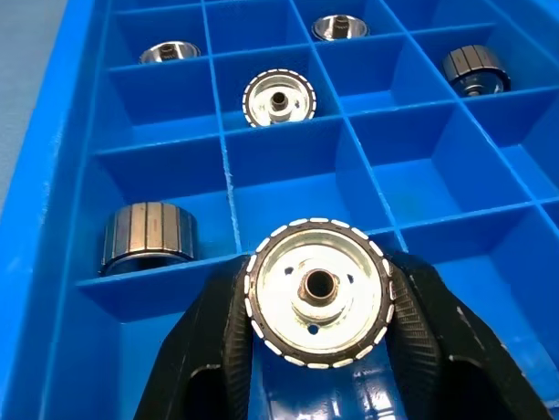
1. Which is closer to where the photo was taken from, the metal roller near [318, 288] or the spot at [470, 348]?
the spot at [470, 348]
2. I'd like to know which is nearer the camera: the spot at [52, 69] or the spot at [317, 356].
the spot at [317, 356]
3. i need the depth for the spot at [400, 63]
around 19.5 centimeters
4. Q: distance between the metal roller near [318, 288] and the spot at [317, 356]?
around 1.6 centimeters
